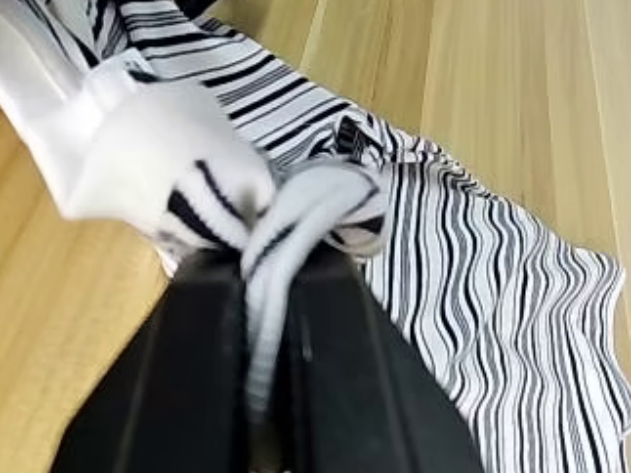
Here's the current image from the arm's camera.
depth of the spot at (381,24)
A rough figure will do.
It's 375 mm away.
which of the spot at (458,229) and the spot at (254,319) does the camera see from farther away
The spot at (458,229) is the more distant one.
So which is further, the spot at (61,260) or the spot at (331,264)?
That's the spot at (61,260).
Estimate the camera's range to the spot at (501,198). A rough figure will do.
The spot at (501,198) sits about 357 mm away.
What distance is there between the spot at (331,264) and the spot at (254,319)? A rough figure will do.
12 mm or so.
distance camera the spot at (411,4)
A rough figure will do.
Roughly 403 mm from the viewpoint.
